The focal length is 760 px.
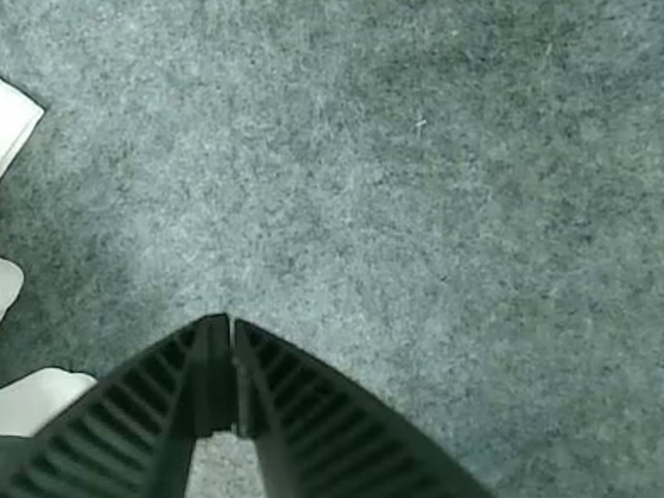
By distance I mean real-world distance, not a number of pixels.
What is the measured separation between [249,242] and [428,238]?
57 mm

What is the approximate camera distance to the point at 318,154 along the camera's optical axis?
0.242 m

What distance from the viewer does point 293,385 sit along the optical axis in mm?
112

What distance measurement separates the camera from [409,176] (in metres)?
0.244

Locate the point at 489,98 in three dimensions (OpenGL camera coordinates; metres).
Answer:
(0.049, 0.047, -0.240)

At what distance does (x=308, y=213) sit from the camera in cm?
24.5

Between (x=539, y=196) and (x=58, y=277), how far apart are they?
158 mm

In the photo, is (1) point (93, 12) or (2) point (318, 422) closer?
(2) point (318, 422)

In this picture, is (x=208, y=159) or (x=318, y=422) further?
(x=208, y=159)

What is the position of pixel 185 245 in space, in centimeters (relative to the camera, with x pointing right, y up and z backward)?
(-4.8, 0.1, -24.6)

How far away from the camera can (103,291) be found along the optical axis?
0.248 metres

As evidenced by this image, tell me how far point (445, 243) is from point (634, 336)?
6.5 centimetres

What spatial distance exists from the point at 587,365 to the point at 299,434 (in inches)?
6.78

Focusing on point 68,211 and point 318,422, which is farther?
point 68,211

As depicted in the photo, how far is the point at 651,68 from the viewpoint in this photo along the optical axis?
9.40 inches

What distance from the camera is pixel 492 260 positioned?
0.247 meters

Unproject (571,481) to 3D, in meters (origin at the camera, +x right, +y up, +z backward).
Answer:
(0.076, -0.074, -0.256)

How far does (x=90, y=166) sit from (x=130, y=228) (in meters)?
0.024

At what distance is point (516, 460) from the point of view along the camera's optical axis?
0.839 ft

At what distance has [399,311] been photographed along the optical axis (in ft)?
0.818

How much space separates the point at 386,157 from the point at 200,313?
79 millimetres
